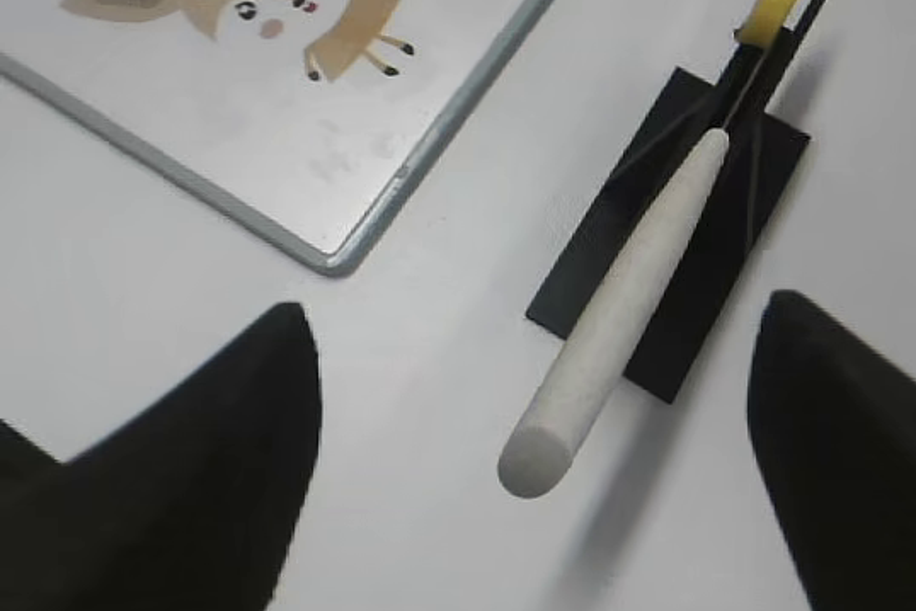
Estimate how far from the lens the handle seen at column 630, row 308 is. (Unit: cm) 24.8
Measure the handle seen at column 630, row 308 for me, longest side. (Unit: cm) 13.2
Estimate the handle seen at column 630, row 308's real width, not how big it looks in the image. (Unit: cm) 1.9
